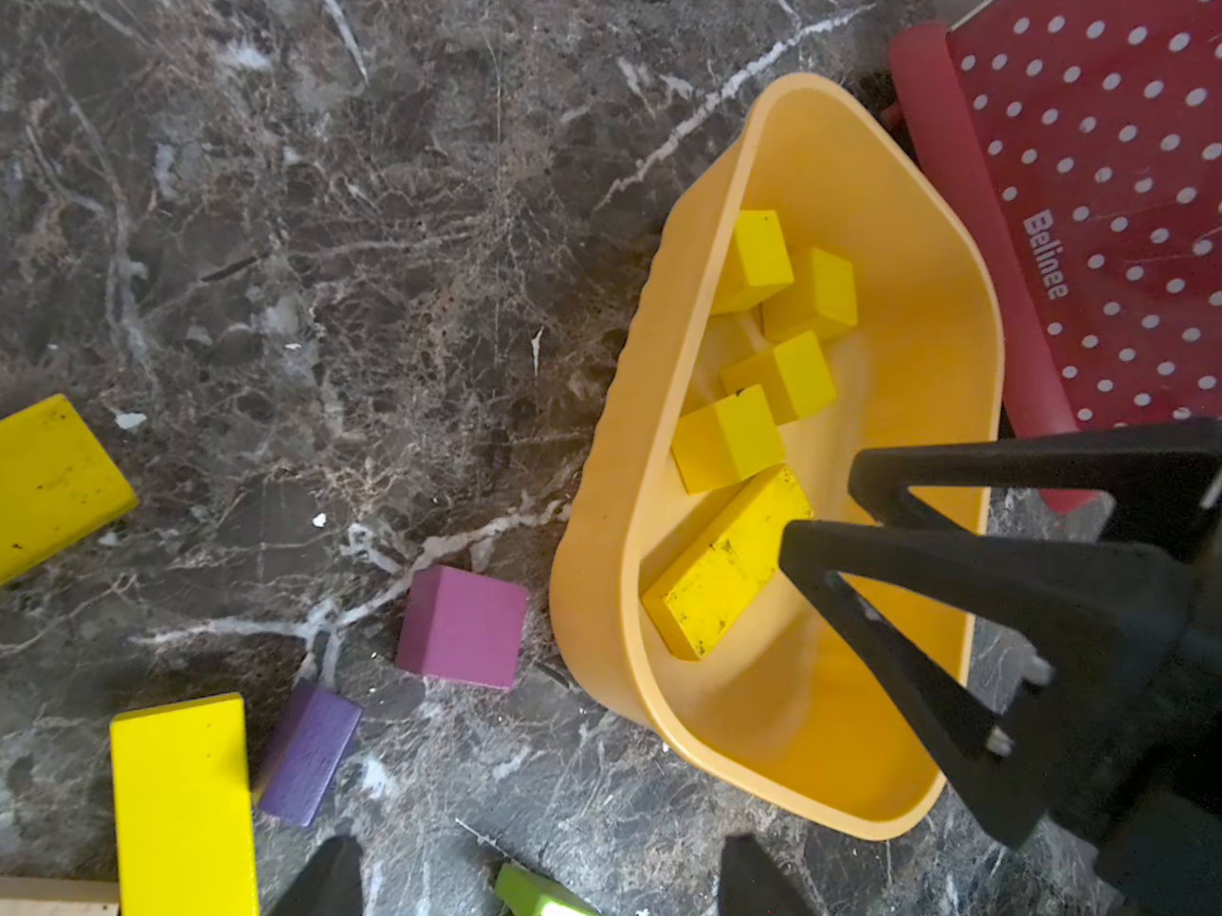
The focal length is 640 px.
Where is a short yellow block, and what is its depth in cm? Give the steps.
Position in the image: (720, 572)
Opposite edges: (702, 533), (761, 589)
Span in pixels = sqrt((761 - 702)^2 + (589 - 533)^2) = 81 px
Actual span ≈ 3.4 cm
Distance from the camera = focal length * actual span / span in pixels = 640 * 3.4 / 81 = 26.9 cm
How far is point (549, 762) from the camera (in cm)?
22.7
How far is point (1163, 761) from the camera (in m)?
0.109
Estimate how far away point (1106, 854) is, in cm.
11.5
